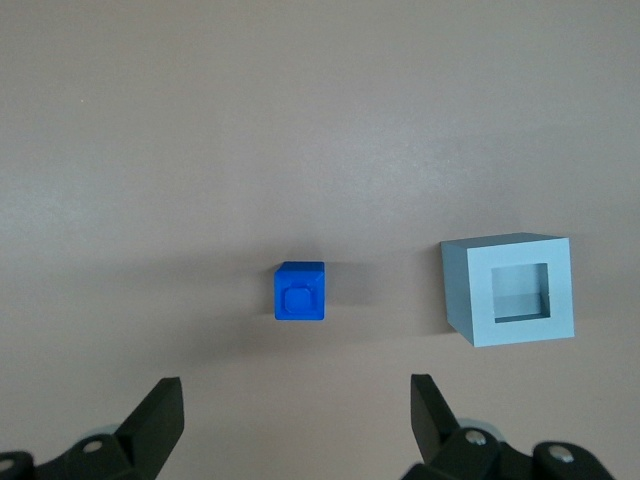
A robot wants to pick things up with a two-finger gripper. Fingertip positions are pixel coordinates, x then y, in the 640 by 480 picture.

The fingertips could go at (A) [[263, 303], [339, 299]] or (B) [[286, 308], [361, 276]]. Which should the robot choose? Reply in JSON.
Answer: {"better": "A", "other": "finger_hits_object"}

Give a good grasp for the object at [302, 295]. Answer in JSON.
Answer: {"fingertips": [[266, 291], [335, 291]]}

